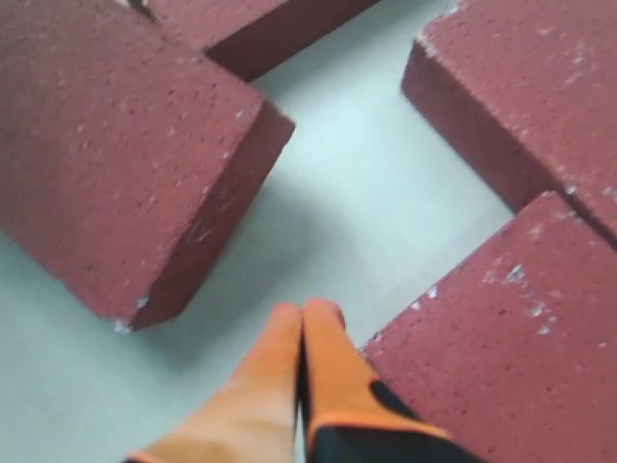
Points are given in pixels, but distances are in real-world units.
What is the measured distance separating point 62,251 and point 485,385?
0.18m

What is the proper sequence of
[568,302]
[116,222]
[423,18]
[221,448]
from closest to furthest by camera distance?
[221,448], [116,222], [568,302], [423,18]

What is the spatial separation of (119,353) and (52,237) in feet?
0.29

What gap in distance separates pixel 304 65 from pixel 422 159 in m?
0.10

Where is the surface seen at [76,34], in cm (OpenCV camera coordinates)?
(-9.8, -7.6, 20.5)

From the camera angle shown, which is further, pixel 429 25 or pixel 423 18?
pixel 423 18

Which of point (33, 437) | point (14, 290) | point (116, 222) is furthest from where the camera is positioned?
point (14, 290)

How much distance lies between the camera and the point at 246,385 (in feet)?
0.26

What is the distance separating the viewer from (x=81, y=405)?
242 mm

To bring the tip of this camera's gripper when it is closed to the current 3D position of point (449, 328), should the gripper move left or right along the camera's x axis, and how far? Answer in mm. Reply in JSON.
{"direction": "right", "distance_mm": 62}

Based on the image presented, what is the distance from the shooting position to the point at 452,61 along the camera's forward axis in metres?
0.26

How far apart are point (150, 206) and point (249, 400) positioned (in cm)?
13.1

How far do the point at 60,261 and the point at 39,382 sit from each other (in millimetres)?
98

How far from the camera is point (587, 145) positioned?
23.7 centimetres

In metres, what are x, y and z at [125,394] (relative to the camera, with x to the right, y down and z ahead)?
(-0.092, 0.093, 0.243)

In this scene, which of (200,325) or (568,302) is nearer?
(568,302)

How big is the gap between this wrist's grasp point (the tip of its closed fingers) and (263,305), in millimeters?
143

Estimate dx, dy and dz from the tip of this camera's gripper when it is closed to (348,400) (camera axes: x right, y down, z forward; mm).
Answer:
(7, -2, -46)

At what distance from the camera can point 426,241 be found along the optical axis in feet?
0.89

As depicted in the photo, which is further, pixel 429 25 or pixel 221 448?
pixel 429 25

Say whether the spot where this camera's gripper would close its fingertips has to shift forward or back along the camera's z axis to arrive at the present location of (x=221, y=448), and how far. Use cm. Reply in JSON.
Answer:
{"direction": "back", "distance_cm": 6.0}

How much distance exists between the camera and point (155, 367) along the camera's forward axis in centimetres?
24.8

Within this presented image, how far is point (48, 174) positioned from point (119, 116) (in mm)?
37

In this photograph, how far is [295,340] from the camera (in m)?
0.09

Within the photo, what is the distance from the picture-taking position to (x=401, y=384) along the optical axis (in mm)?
198

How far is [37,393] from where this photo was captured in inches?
9.63

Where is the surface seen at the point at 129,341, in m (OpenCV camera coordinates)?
(-0.094, 0.069, 0.254)
